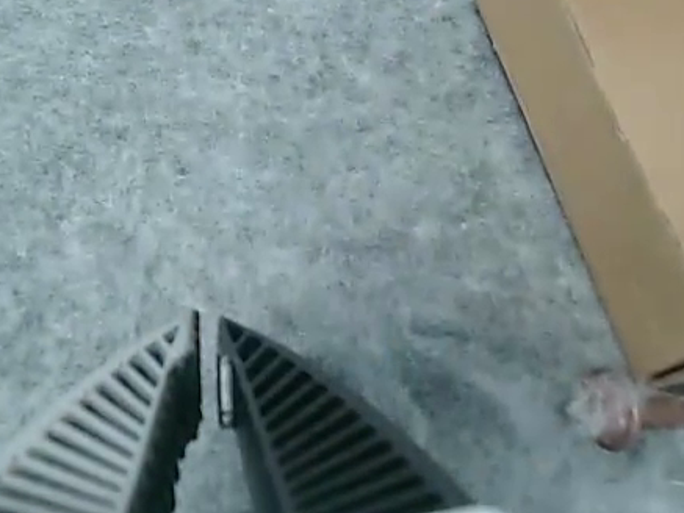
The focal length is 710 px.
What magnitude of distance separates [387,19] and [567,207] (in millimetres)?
82

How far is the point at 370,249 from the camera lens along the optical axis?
0.629 ft

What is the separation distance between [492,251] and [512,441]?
0.050m

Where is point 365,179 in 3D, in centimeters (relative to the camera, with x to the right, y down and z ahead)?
(0.7, -2.2, 20.1)

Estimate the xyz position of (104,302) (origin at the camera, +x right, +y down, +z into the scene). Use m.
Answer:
(-0.060, 0.012, 0.174)

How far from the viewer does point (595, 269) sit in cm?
19.8

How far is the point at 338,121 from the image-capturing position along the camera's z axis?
0.683ft

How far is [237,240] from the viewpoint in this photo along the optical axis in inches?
7.36

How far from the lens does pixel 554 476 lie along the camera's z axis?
0.571ft

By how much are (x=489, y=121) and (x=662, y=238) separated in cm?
6.3

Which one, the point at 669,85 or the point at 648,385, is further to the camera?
the point at 669,85

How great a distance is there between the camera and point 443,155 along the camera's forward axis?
20.8 centimetres

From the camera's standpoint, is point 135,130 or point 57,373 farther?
point 135,130

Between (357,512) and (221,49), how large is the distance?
16.5 centimetres

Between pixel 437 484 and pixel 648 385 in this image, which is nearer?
pixel 437 484

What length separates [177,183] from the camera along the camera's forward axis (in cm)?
19.2

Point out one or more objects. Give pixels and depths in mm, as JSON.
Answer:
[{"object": "loose bolt", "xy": [633, 408], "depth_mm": 183}, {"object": "box", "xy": [562, 139], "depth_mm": 206}]

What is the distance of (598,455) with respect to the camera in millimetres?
177
